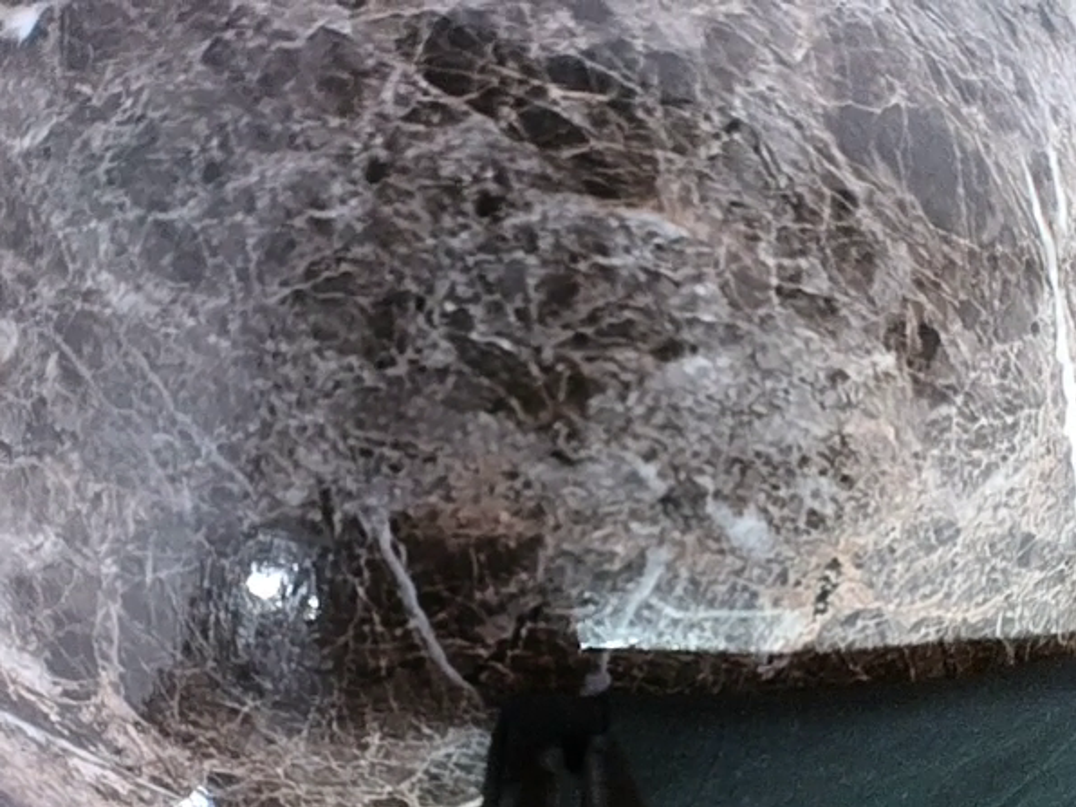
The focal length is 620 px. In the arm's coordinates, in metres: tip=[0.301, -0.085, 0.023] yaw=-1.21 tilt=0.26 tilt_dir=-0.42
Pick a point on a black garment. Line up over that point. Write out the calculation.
Black garment: at (1004, 768)
Where the gripper would land: (565, 724)
Offset right in the image ≈ 0.122 m
Offset up in the image ≈ -0.047 m
Image right, in the arm's axes = (cos(yaw), sin(yaw)) = (cos(-1.21), sin(-1.21)) = (0.353, -0.936)
Image up, in the arm's axes = (-sin(yaw), cos(yaw)) = (0.936, 0.353)
Move = offset right * image right + offset up * image up = 0.122 * (0.353, -0.936) + (-0.047) * (0.936, 0.353) = (-0.001, -0.131) m
New position = tip + move = (0.301, -0.085) + (-0.001, -0.131) = (0.300, -0.216) m
Distance to move = sqrt((-0.001)^2 + (-0.131)^2) = 0.131 m
Lined up before moving (within 0.02 m)? 0.131 >= 0.02, so no
